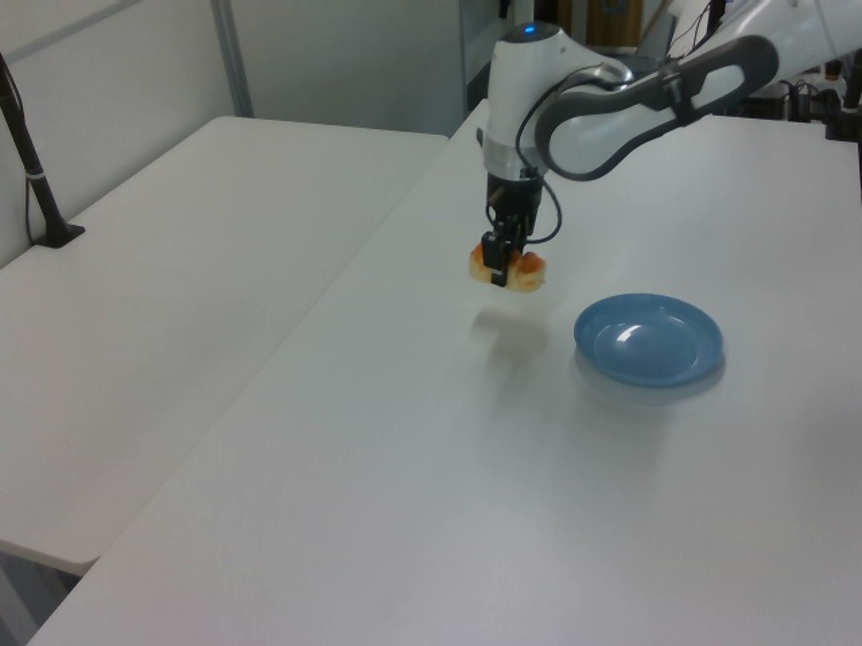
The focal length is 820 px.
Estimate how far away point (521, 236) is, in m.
1.162
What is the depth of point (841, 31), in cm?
81.4
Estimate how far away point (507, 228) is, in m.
1.093
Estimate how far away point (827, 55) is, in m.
0.840
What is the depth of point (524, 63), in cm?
94.6
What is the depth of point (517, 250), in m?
1.187
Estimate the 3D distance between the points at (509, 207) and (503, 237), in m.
0.055
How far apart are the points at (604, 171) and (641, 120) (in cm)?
7.3
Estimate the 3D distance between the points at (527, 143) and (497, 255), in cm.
15.9
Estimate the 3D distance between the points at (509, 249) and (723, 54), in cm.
39.0
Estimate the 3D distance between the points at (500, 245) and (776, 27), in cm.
41.6
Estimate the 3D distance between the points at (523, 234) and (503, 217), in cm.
8.1
